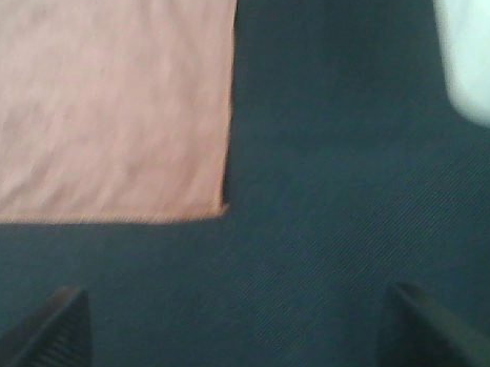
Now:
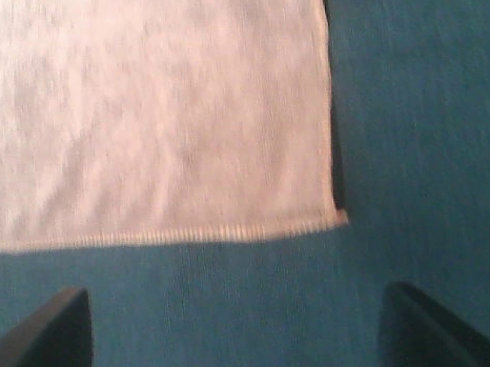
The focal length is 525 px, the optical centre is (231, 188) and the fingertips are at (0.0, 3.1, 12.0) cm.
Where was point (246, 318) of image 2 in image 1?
[150, 271]
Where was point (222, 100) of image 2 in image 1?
[160, 142]
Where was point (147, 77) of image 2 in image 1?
[112, 123]
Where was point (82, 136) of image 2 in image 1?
[53, 152]
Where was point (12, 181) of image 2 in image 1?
out of view
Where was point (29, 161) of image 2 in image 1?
[4, 163]
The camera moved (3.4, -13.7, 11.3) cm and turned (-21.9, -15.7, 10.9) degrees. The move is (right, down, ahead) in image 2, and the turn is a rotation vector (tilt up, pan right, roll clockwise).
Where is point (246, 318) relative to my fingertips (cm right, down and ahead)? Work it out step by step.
Match in image 1: (150, 271)
Lens distortion: small
Without the rotation = (150, 271) rotated by (21.9, 15.7, -10.9) degrees = (293, 68)
Disparity in y = 68 - 318 = -250 px
Pixels from centre = 68 - 188 = -120 px
Depth = (focal length * move down - pixels from centre * move ahead) / disparity = (525 * (-13.7) - (-120) * 11.3) / (-250) = (-7192.5 - (-1356)) / (-250) = -5836.5 / (-250) = 23.3 cm
Right of the camera = (x - centre x) * depth / focal length = (246 - 231) * 23.3 / 525 = 0.7 cm
Down from the camera = (y - centre y) * depth / focal length = (318 - 188) * 23.3 / 525 = 5.8 cm
From the fingertips = (right, down, depth) - fingertips = (0.7, 5.8, 23.3) - (0.0, 3.1, 12.0) = (0.7, 2.7, 11.3) cm
Between the fingers? no
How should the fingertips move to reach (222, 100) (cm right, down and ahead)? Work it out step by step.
Match in image 1: (160, 142)
Lens distortion: small
Without the rotation = (160, 142) rotated by (21.9, 15.7, -10.9) degrees = (277, -76)
Disparity in y = -76 - 100 = -176 px
Pixels from centre = -76 - 188 = -264 px
Depth = (focal length * move down - pixels from centre * move ahead) / disparity = (525 * (-13.7) - (-264) * 11.3) / (-176) = (-7192.5 - (-2983.2)) / (-176) = -4209.3 / (-176) = 23.9 cm
Right of the camera = (x - centre x) * depth / focal length = (222 - 231) * 23.9 / 525 = -0.4 cm
Down from the camera = (y - centre y) * depth / focal length = (100 - 188) * 23.9 / 525 = -4.0 cm
From the fingertips = (right, down, depth) - fingertips = (-0.4, -4.0, 23.9) - (0.0, 3.1, 12.0) = (-0.4, -7.1, 11.9) cm
Between the fingers? no
